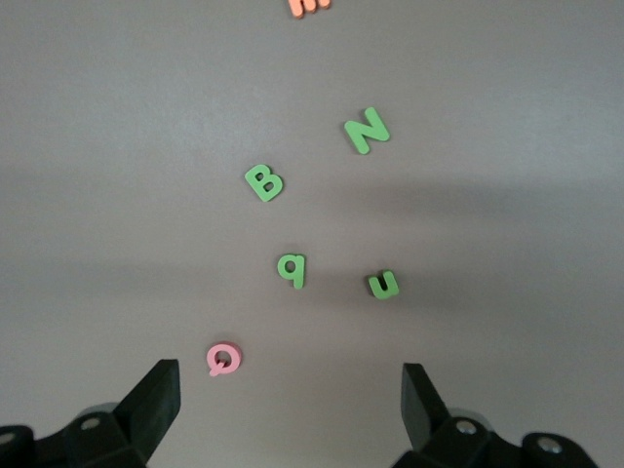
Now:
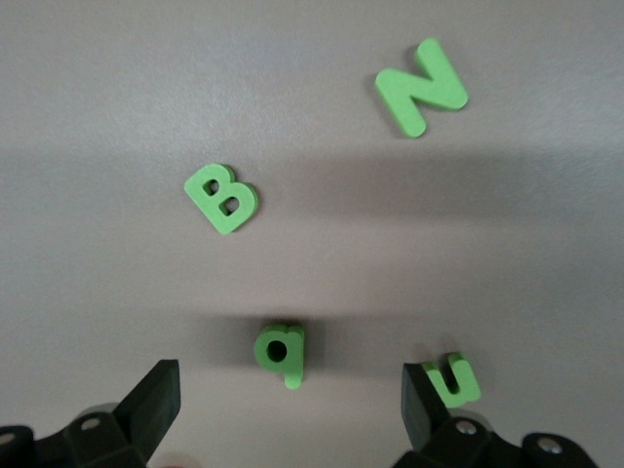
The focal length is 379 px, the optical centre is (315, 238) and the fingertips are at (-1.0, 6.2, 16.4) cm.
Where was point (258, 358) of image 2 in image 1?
[279, 270]
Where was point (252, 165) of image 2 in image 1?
[280, 165]
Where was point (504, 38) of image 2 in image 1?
[407, 107]
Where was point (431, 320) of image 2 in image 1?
[373, 251]
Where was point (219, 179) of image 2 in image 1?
[264, 172]
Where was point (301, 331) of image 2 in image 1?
[304, 256]
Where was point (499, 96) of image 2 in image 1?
[406, 134]
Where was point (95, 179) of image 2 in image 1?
[191, 171]
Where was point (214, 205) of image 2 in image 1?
[260, 186]
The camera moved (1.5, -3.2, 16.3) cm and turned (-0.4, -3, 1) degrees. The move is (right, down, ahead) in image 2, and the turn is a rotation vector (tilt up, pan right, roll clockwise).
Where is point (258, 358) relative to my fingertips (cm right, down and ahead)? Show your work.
Same point in image 1: (279, 270)
Lens distortion: small
With the camera's turn undone = (279, 270) rotated by (0.4, 3, -1) degrees = (299, 268)
Shift in y = 268 − 358 = -90 px
Pixels from centre = 268 − 238 = 30 px
Depth = (focal length × move down − pixels from centre × move ahead) ÷ shift = (379 × (-3.2) − 30 × 16.3) ÷ (-90) = (-1212.8 − 489) ÷ (-90) = -1701.8 ÷ (-90) = 18.9 cm
Right of the camera = (x − centre x) × depth ÷ focal length = (258 − 315) × 18.9 ÷ 379 = -2.8 cm
Down from the camera = (y − centre y) × depth ÷ focal length = (358 − 238) × 18.9 ÷ 379 = 6.0 cm
Offset = (right, down, depth) − fingertips = (-2.8, 6.0, 18.9) − (-1.0, 6.2, 16.4) = (-1.8, -0.2, 2.5) cm
Between the fingers? no
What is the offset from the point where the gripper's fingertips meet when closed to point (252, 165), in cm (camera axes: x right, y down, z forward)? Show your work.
Same point in image 1: (280, 165)
Lens distortion: small
With the camera's turn undone = (280, 165) rotated by (0.4, 3, -1) degrees = (299, 163)
Shift in x = 299 − 252 = 47 px
Pixels from centre = 299 − 315 = -16 px
Depth = (focal length × move right − pixels from centre × move ahead) ÷ shift = (379 × 1.5 − (-16) × 16.3) ÷ 47 = (568.5 − (-260.8)) ÷ 47 = 829.3 ÷ 47 = 17.6 cm
Right of the camera = (x − centre x) × depth ÷ focal length = (252 − 315) × 17.6 ÷ 379 = -2.9 cm
Down from the camera = (y − centre y) × depth ÷ focal length = (165 − 238) × 17.6 ÷ 379 = -3.4 cm
Offset = (right, down, depth) − fingertips = (-2.9, -3.4, 17.6) − (-1.0, 6.2, 16.4) = (-1.9, -9.6, 1.2) cm
Between the fingers? no
